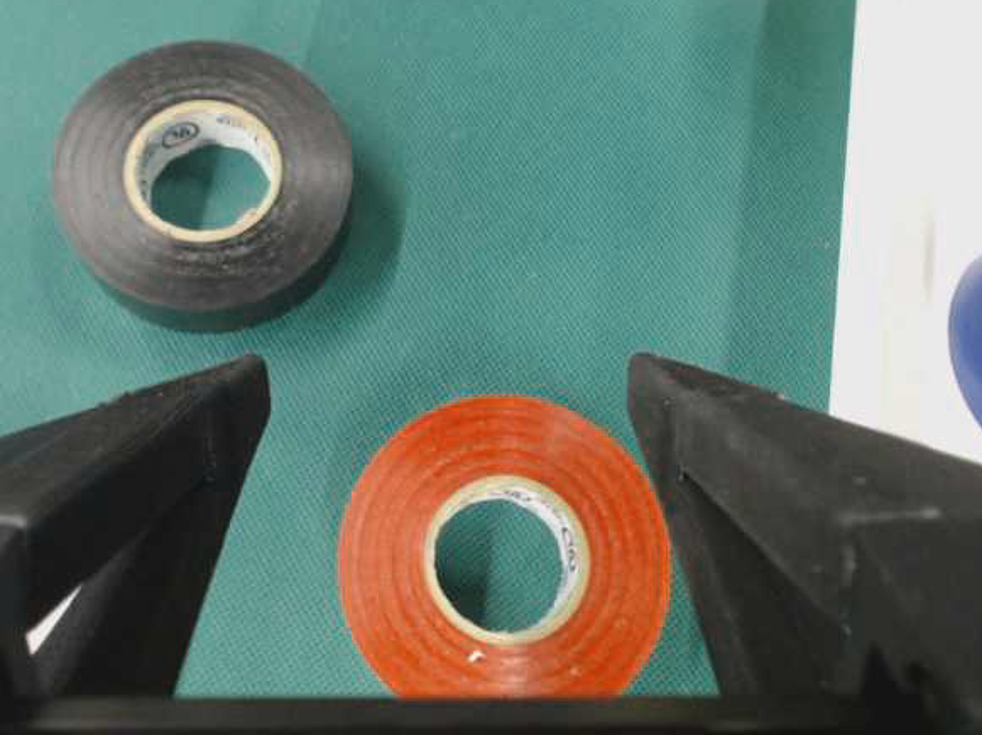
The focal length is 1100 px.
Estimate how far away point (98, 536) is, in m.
0.102
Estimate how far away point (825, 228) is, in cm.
28.7
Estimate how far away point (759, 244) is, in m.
0.284
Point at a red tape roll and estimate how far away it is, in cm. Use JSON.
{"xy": [524, 451], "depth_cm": 24.4}
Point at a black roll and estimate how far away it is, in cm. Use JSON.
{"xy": [183, 97], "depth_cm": 26.1}
